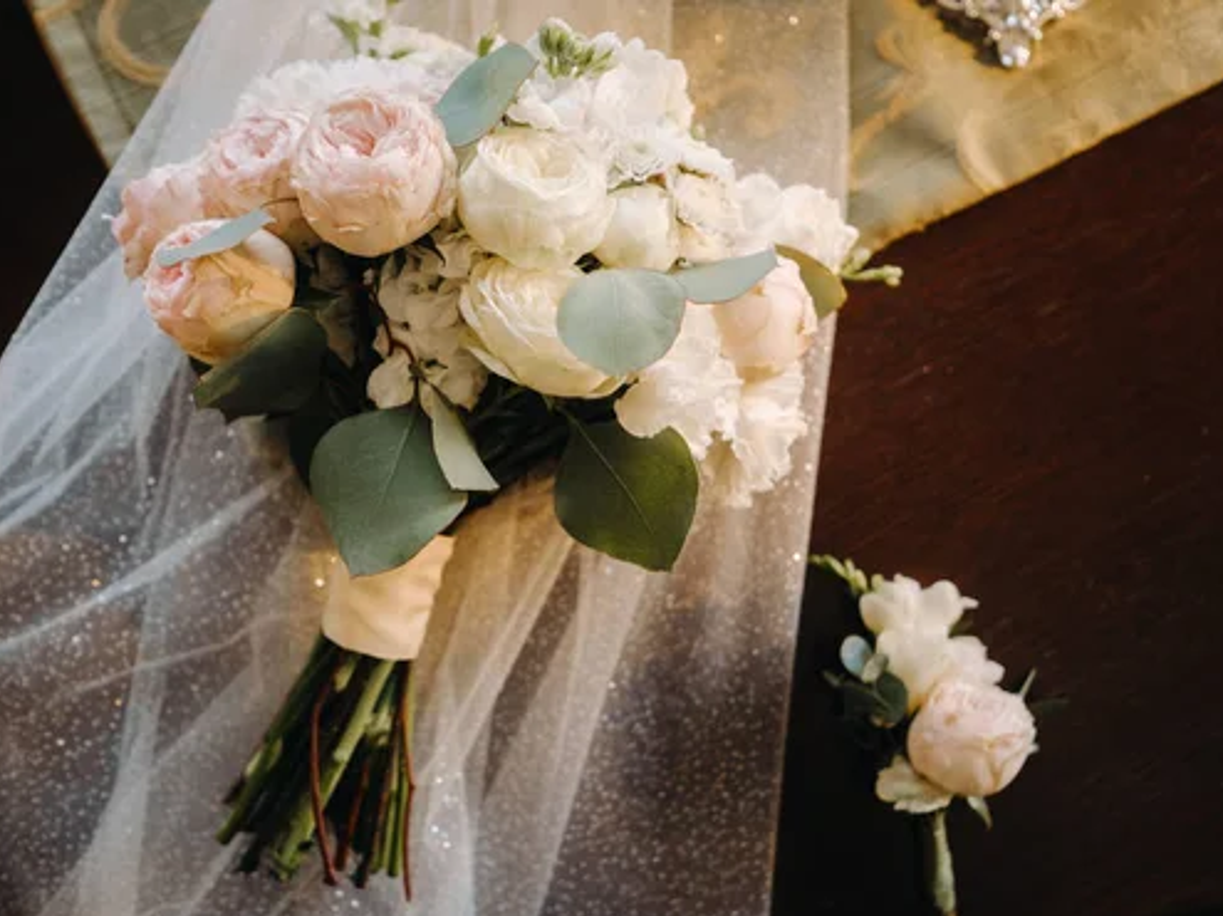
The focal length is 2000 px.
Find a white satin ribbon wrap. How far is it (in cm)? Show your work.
Position in the image: (384, 605)
Edge pixels: (328, 637), (454, 545)
Size in pixels = √((454 − 328)² + (637 − 545)²) = 156 px
Real size ≈ 5.0 cm
Distance = focal length × real size ÷ size in pixels = 2000 × 5.0 ÷ 156 = 64.1 cm
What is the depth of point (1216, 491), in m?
0.779
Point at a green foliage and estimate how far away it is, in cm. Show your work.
Position in the image: (382, 488)
Edge pixels: (375, 412), (389, 568)
Size in pixels = √((389 − 375)² + (568 − 412)²) = 157 px
Real size ≈ 4.5 cm
Distance = focal length × real size ÷ size in pixels = 2000 × 4.5 ÷ 157 = 57.3 cm
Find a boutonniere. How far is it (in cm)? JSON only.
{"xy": [927, 706], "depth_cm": 70.2}
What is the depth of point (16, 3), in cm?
79.5
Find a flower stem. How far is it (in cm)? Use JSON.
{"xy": [942, 872], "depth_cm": 73.3}
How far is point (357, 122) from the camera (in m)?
0.544
